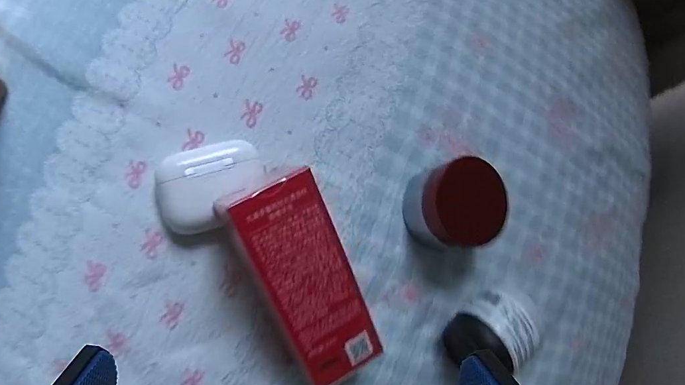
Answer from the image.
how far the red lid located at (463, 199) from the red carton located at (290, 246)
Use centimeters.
approx 10.5 cm
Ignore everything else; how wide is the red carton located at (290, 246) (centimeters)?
Probably around 4.0 cm.
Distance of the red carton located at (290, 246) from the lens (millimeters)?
The depth is 177 mm.
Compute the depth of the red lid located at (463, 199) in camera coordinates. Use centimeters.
21.1 cm or so.
